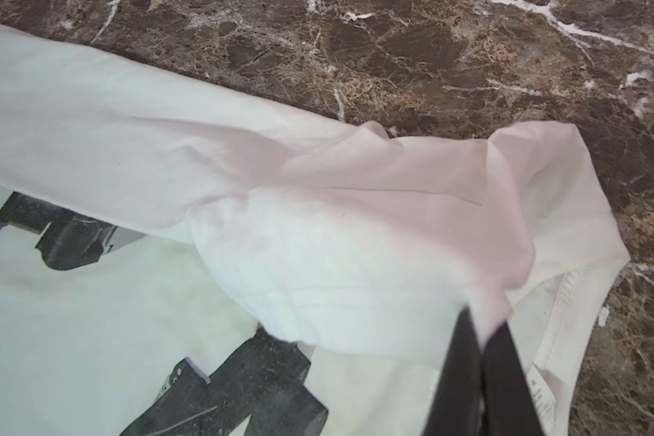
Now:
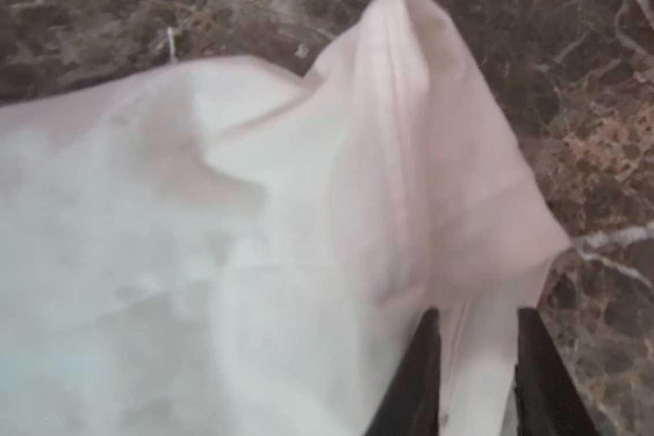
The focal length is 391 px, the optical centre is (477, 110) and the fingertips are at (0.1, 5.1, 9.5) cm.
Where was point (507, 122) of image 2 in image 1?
[606, 198]
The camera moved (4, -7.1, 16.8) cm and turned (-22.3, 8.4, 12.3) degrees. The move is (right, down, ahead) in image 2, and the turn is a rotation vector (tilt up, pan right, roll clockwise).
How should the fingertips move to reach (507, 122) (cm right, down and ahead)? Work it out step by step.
Same point in image 1: (606, 198)
Lens distortion: small, but non-square pixels can throw off triangulation
Depth by eye ≈ 12.6 cm
Right of the camera = (x − centre x) × depth ÷ focal length = (507 − 477) × 12.6 ÷ 391 = 1.0 cm
Down from the camera = (y − centre y) × depth ÷ focal length = (122 − 110) × 12.6 ÷ 391 = 0.4 cm
Offset = (right, down, depth) − fingertips = (1.0, 0.4, 12.6) − (0.1, 5.1, 9.5) = (0.9, -4.7, 3.1) cm
Between the fingers? no
